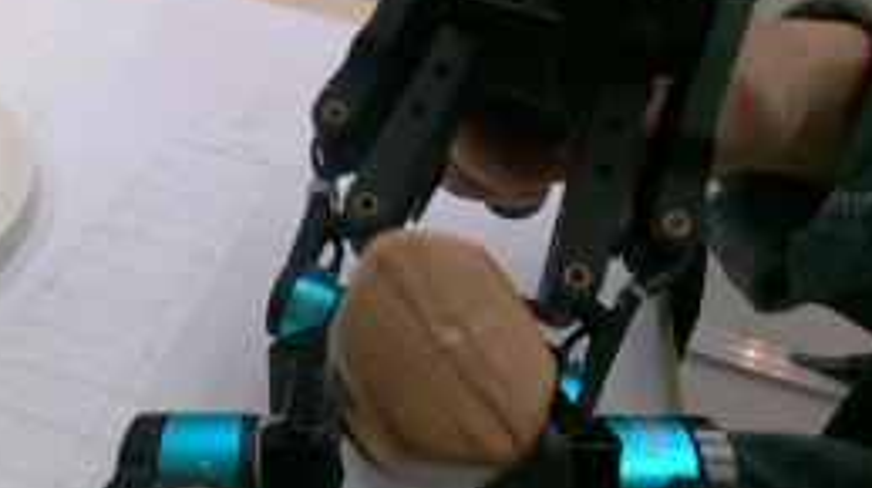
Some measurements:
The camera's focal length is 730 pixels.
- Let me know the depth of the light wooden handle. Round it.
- approximately 0.08 m
